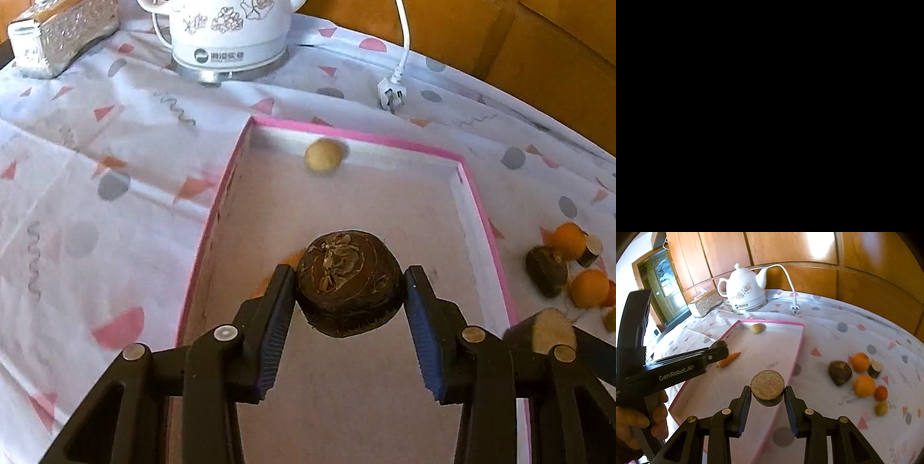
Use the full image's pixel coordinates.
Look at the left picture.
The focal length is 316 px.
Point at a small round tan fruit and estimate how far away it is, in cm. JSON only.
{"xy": [324, 155], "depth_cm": 24.1}
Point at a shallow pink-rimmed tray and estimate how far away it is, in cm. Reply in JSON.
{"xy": [479, 211], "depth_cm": 22.9}
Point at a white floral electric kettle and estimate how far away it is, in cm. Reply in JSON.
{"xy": [230, 6], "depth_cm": 26.1}
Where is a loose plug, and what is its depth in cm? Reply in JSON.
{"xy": [392, 94], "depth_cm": 34.6}
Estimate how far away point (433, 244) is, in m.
0.229
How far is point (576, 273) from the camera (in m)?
0.258
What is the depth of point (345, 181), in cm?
25.1
